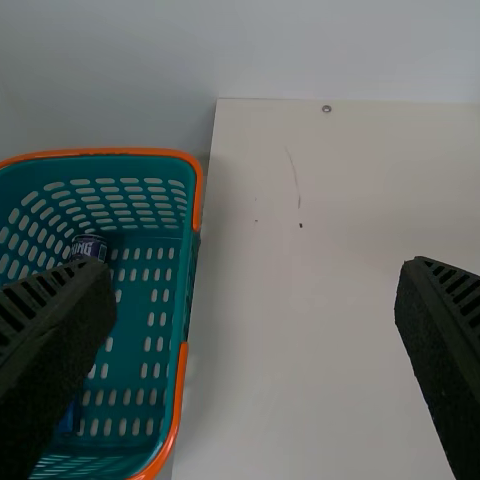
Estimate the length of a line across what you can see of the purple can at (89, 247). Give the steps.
Physical size ≈ 4.9 cm
Opposite edges: (71, 247), (106, 248)
Size in the image = sqrt((106 - 71)^2 + (248 - 247)^2) = 35 px
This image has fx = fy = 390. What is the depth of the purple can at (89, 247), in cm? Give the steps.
Depth = focal length * physical size / size in the image = 390 * 4.9 / 35 = 54.6 cm
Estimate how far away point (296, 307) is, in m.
0.45
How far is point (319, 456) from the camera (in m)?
0.38
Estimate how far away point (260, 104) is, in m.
0.59
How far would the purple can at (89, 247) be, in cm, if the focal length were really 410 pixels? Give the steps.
Depth = focal length * physical size / size in the image = 410 * 4.9 / 35 = 57.4 cm
